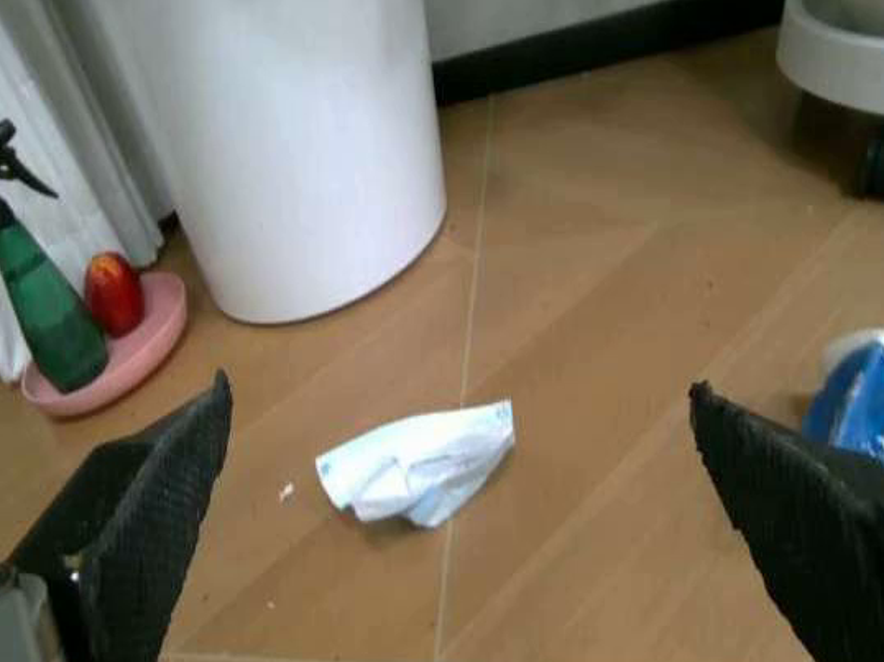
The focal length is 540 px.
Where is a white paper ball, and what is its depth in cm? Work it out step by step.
Location: (416, 464)
Edges: (323, 488), (502, 457)
Span in the image = √((502 − 323)² + (488 − 457)²) = 182 px
Real span ≈ 14.4 cm
Depth = focal length × real span ÷ span in the image = 540 × 14.4 ÷ 182 = 42.7 cm
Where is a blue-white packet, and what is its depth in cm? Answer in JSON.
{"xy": [865, 398], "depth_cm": 32.3}
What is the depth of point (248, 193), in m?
0.572
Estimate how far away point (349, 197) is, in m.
0.589
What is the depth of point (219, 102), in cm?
52.7
